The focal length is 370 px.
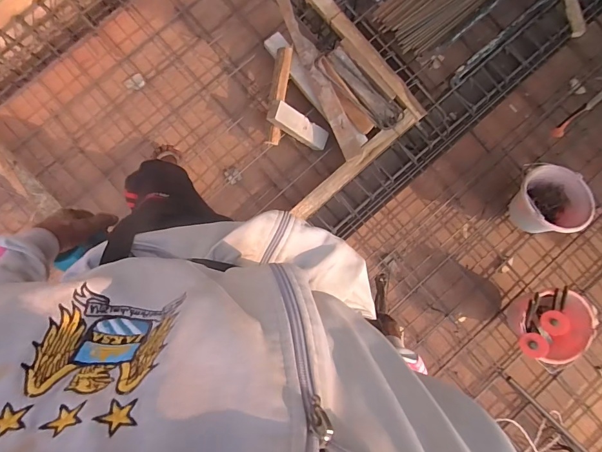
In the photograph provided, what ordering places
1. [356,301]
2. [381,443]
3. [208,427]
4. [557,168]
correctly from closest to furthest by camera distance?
1. [208,427]
2. [381,443]
3. [356,301]
4. [557,168]

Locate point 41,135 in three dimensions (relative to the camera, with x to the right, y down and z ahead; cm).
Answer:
(-100.1, -34.8, 142.0)

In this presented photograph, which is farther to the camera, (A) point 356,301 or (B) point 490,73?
(B) point 490,73

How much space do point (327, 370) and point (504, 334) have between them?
1.540m

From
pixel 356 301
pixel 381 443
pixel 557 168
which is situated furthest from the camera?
pixel 557 168

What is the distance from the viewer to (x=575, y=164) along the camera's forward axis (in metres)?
1.496

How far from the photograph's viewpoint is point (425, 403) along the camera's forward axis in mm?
235

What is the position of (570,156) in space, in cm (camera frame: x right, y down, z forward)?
(110.1, -28.3, 150.3)

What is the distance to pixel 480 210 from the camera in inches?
59.53

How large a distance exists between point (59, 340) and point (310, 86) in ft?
4.293

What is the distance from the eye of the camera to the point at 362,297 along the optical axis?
462 millimetres

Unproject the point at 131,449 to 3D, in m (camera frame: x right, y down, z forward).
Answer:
(-0.060, 0.079, 0.130)

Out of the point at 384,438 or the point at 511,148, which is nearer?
the point at 384,438

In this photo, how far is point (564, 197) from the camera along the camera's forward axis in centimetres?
134.5

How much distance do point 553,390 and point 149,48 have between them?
2096 mm

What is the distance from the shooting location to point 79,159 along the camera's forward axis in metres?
1.421

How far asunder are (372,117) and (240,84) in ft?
1.799

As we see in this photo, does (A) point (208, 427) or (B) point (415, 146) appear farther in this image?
(B) point (415, 146)

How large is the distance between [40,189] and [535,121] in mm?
1917

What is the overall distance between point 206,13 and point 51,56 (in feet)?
2.352

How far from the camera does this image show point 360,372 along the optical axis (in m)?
0.218

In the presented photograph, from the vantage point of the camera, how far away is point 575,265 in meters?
1.544

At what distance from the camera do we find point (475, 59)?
4.659ft
